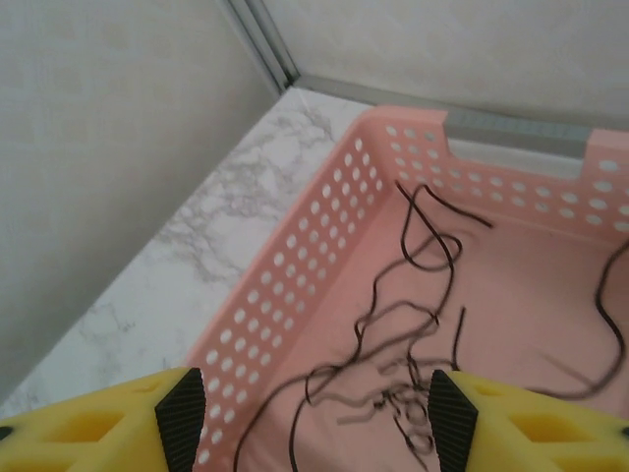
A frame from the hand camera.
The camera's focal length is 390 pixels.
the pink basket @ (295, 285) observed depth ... 28 cm
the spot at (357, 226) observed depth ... 31 cm
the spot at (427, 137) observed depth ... 26 cm
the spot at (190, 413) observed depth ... 9 cm
